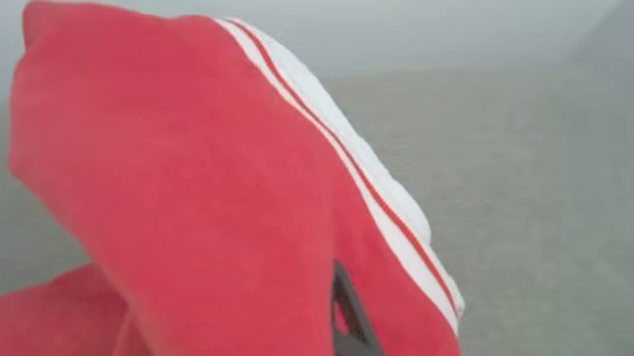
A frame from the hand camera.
1. distance from camera to point 506,320?
[a] 27 cm [b] 62 cm [c] 41 cm
a
2. camera to point 486,296 distance pls
[a] 45 cm [b] 28 cm
b
3. Check if point 395,116 is closer to camera than point 49,232.
[a] Yes [b] No
b
4. Depth-wise, which is further back, point 31,212 or point 569,344?
[a] point 569,344 [b] point 31,212
a
5. Looking at this photo, what's the depth of point 568,279?
[a] 16 cm [b] 30 cm
b
